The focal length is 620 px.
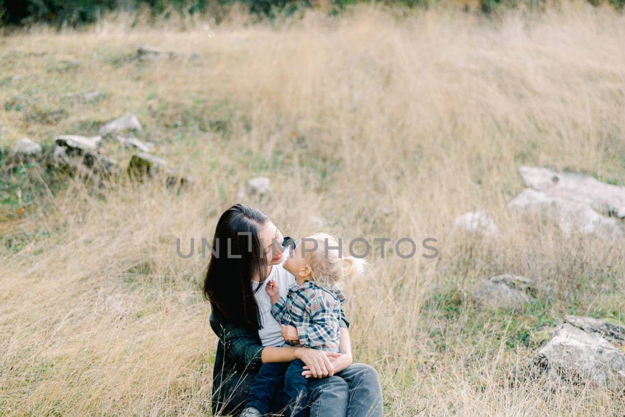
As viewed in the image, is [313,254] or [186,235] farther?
[186,235]

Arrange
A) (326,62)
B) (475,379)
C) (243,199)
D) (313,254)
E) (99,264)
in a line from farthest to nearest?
1. (326,62)
2. (243,199)
3. (99,264)
4. (475,379)
5. (313,254)

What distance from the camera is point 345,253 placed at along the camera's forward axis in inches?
188

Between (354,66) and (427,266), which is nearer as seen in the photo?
(427,266)

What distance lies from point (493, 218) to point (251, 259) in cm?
306

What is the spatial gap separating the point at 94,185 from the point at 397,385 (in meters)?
3.51

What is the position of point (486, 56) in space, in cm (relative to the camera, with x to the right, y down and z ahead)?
(232, -202, 842)

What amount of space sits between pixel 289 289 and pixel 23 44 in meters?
8.10

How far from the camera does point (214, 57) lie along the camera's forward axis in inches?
348

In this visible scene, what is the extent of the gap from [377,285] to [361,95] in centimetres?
378

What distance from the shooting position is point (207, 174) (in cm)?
600

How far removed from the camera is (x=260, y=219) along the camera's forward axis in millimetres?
2759

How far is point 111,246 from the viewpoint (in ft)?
15.4

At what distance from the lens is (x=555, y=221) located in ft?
17.0

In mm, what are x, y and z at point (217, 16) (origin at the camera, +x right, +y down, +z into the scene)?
(-1834, -3681, 12176)

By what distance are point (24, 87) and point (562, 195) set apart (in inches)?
244

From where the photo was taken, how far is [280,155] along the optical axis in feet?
22.0

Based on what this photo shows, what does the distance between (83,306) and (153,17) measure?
9.66 m

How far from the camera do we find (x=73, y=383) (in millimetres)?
3129

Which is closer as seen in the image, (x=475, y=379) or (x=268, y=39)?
(x=475, y=379)

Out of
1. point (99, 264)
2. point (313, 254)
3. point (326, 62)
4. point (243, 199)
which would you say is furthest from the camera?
point (326, 62)

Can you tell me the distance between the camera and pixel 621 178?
6051 millimetres

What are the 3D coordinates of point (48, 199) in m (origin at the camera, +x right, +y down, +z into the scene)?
(-2.34, -0.07, 5.49)
